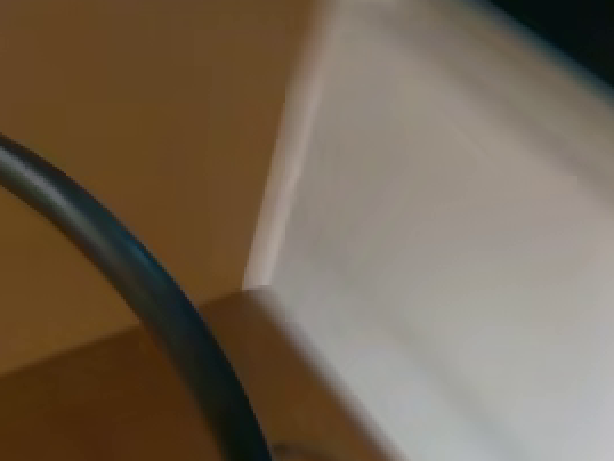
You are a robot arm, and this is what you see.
The estimated depth of the point at 409,434 from the camera is 27 in.
Between the point at 530,131 and the point at 190,122, the one lying at greater depth is the point at 190,122.
When the point at 336,122 and the point at 179,7 are compared by distance to the camera, the closer is the point at 179,7.
